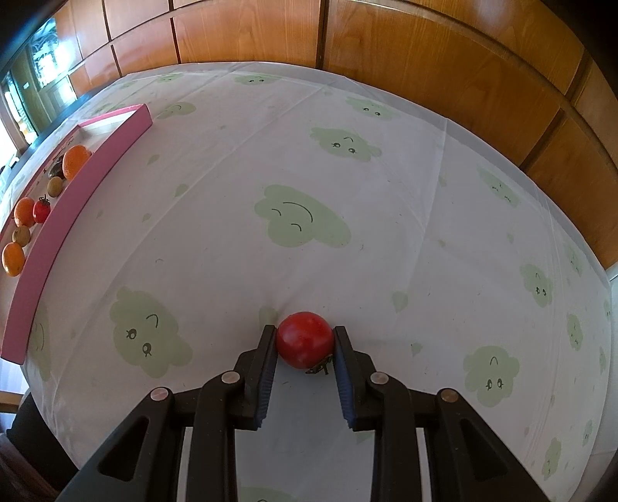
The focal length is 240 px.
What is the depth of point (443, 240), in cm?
15.6
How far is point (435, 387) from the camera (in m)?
0.113
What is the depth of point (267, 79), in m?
0.251
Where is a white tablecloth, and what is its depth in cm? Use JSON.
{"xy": [347, 216], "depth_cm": 15.8}
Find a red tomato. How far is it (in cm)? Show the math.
Position in the image: (304, 338)
Opposite edges: (304, 370), (305, 311)
Size in the image = sqrt((305 - 304)^2 + (370 - 311)^2) = 59 px
Real size ≈ 2.8 cm
Depth = focal length * real size / size in the image = 240 * 2.8 / 59 = 11.4 cm
